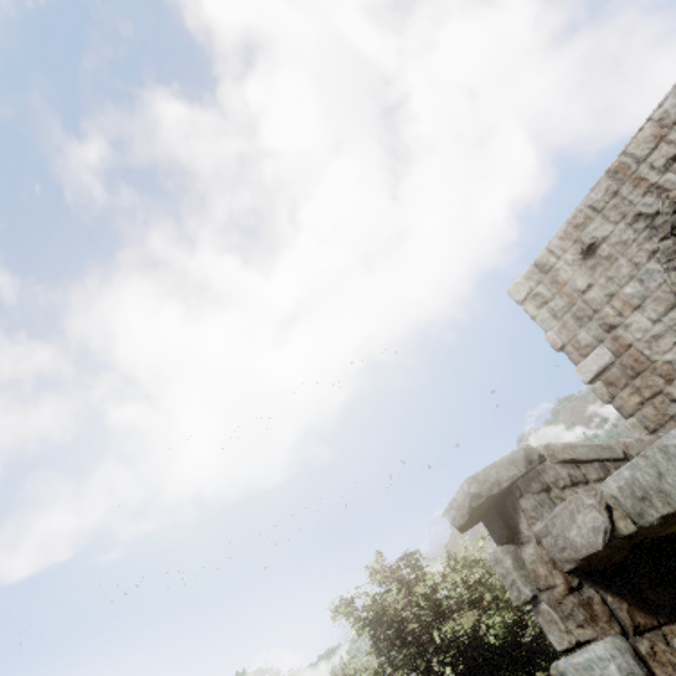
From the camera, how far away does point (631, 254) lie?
1034 cm

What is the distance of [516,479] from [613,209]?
23.0 ft

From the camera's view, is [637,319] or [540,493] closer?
[540,493]

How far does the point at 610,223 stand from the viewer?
1065 cm

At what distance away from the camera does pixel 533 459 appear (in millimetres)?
5702

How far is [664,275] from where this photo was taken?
32.6 ft

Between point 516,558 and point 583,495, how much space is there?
77cm

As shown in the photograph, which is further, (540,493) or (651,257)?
(651,257)

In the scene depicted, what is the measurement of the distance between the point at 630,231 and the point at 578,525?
715 centimetres

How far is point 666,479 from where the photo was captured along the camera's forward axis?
14.5 ft

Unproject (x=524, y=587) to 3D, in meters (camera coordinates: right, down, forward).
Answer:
(1.47, 2.03, 4.81)

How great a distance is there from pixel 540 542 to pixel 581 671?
0.95 metres

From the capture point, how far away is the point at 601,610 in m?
4.65

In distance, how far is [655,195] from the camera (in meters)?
10.1

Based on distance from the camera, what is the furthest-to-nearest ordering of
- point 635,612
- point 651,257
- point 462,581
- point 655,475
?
point 462,581 > point 651,257 > point 635,612 > point 655,475

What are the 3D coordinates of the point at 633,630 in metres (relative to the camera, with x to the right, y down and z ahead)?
(2.23, 2.26, 4.65)

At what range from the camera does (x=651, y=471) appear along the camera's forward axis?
14.8ft

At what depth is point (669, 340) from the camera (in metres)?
9.85

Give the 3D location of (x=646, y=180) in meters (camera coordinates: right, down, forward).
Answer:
(4.93, -2.53, 10.20)

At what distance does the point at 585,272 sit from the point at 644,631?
744cm

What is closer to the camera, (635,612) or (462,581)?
(635,612)

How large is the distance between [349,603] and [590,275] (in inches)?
340

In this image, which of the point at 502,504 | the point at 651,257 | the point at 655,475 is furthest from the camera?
the point at 651,257
